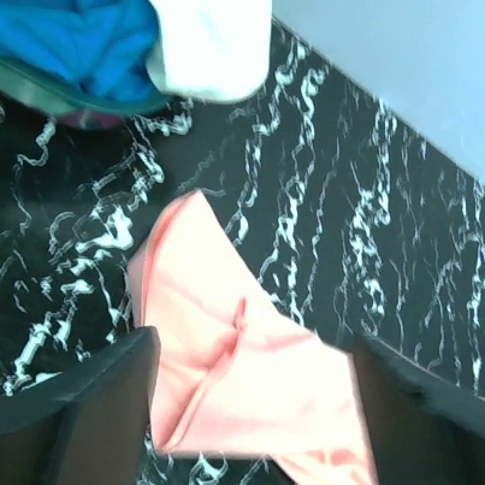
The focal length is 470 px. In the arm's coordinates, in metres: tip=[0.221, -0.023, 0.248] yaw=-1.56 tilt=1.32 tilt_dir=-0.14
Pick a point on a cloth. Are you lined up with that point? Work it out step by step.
Cloth: at (250, 385)
Where the gripper would land if it went straight down: (84, 425)
Gap right in the picture ≈ 0.124 m
Gap up in the picture ≈ 0.039 m
Picture right, in the arm's axes = (cos(yaw), sin(yaw)) = (cos(-1.56), sin(-1.56)) = (0.011, -1.000)
Picture up, in the arm's axes = (-sin(yaw), cos(yaw)) = (1.000, 0.011)
Move = gap right * picture right + gap up * picture up = 0.124 * (0.011, -1.000) + 0.039 * (1.000, 0.011) = (0.040, -0.124) m
New position = tip + move = (0.221, -0.023) + (0.040, -0.124) = (0.261, -0.147) m
Length of the move = sqrt(0.040^2 + (-0.124)^2) = 0.130 m
Lined up (within 0.02 m)? 0.130 >= 0.02, so no
